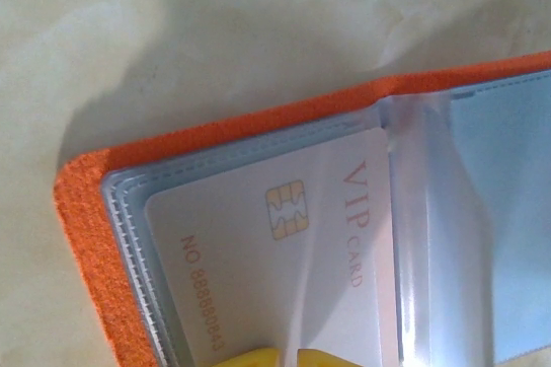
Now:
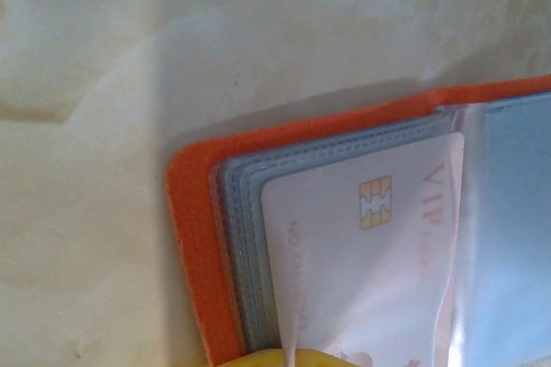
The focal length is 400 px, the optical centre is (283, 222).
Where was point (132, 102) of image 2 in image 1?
[32, 102]
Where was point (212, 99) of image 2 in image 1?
[126, 95]
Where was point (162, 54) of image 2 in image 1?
[62, 48]
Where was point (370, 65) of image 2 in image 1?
[315, 50]
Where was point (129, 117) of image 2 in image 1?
[29, 117]
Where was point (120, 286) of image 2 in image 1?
[37, 292]
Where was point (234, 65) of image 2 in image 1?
[150, 57]
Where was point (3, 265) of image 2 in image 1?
out of view
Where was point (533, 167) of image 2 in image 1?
[505, 155]
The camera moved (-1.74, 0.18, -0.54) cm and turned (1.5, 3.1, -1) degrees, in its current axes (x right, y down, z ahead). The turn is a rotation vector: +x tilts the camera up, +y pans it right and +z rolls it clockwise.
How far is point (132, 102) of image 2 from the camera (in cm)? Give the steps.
Same point in image 1: (32, 102)
Lens distortion: small
Without the rotation = (32, 102) rotated by (-1.5, -3.1, 1) degrees = (5, 105)
Parallax in x = 5 − 132 = -127 px
Pixels from centre = 5 − 283 = -278 px
Depth = (focal length × move right − pixels from centre × move ahead) / parallax = (400 × (-1.74) − (-278) × (-0.54)) / (-127) = (-696 − 150.12) / (-127) = -846.12 / (-127) = 6.7 cm
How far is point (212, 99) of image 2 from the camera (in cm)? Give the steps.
Same point in image 1: (126, 95)
Lens distortion: small
Without the rotation = (126, 95) rotated by (-1.5, -3.1, 1) degrees = (104, 101)
Parallax in x = 104 − 212 = -108 px
Pixels from centre = 104 − 283 = -179 px
Depth = (focal length × move right − pixels from centre × move ahead) / parallax = (400 × (-1.74) − (-179) × (-0.54)) / (-108) = (-696 − 96.66) / (-108) = -792.66 / (-108) = 7.3 cm
